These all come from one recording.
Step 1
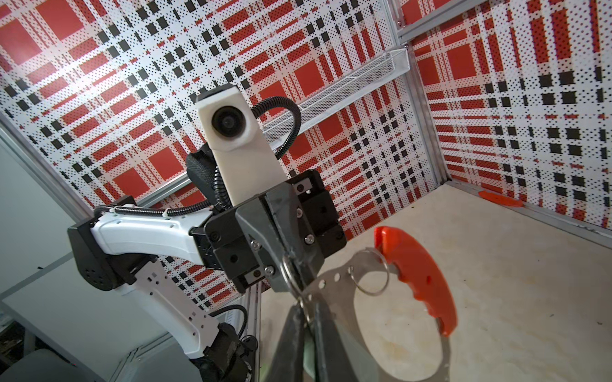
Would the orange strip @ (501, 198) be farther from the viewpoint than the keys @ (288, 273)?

Yes.

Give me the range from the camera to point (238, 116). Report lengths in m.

0.159 m.

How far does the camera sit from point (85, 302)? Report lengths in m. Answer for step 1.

0.780 m.

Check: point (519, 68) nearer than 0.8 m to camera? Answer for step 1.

Yes.

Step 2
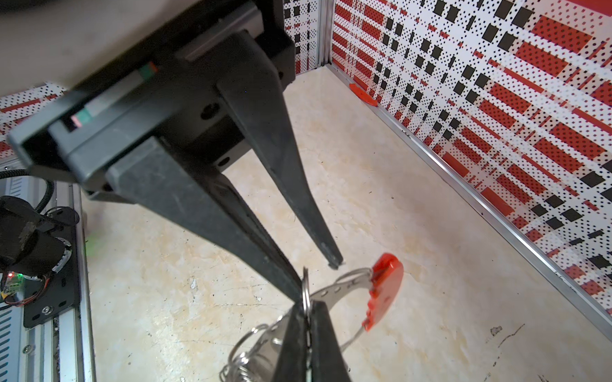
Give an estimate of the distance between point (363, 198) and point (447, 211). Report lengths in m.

0.174 m.

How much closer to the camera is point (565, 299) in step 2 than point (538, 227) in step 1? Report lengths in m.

0.095 m.

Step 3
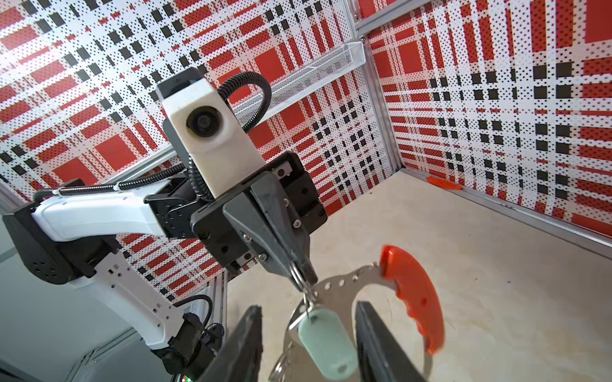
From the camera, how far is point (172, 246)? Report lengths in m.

0.755 m.

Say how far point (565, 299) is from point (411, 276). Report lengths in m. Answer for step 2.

0.265 m.

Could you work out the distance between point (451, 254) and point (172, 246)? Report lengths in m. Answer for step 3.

0.791 m.

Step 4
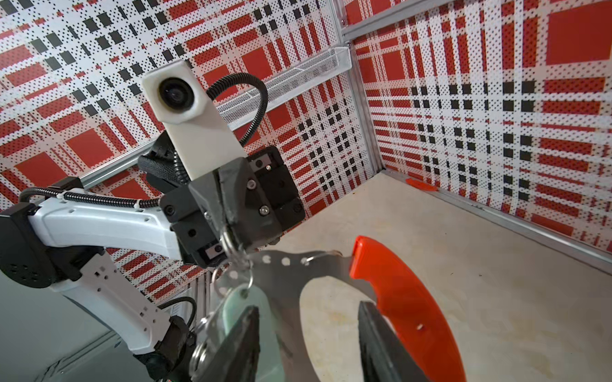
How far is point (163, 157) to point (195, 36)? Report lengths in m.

0.520 m.

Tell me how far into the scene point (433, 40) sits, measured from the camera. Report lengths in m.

0.504 m.

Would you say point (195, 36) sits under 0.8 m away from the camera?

Yes.

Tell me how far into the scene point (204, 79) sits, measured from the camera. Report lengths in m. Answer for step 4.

0.637 m.

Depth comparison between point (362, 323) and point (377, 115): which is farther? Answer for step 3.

Point (377, 115).

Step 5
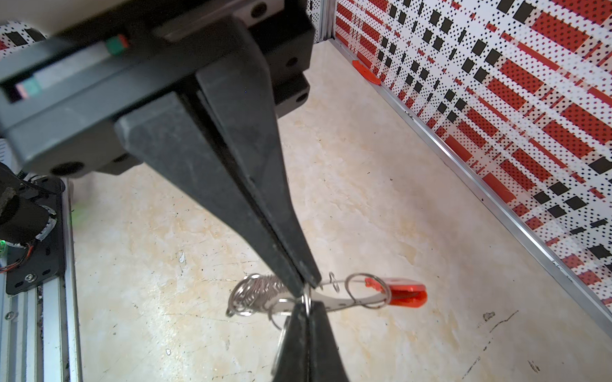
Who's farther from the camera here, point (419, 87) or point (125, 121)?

Point (419, 87).

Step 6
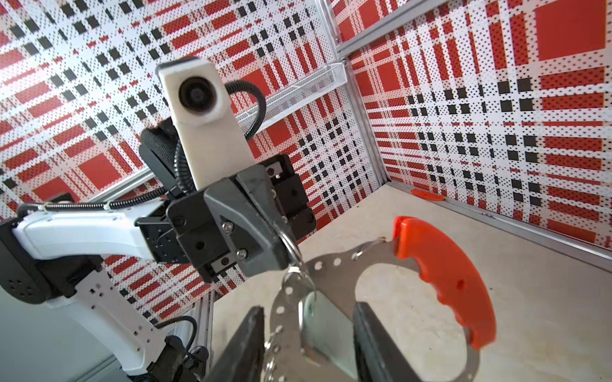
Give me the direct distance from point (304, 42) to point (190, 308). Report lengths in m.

0.892 m.

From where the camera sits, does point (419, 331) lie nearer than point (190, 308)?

Yes.

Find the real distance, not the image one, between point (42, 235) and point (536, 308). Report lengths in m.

0.711 m.

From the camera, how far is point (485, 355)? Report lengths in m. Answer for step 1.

0.364 m.

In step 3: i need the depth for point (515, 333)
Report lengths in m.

0.350 m.

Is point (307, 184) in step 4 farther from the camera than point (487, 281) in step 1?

Yes.

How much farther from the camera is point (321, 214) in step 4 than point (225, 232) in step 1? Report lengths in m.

0.642 m.

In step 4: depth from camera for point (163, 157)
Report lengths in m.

0.234 m.

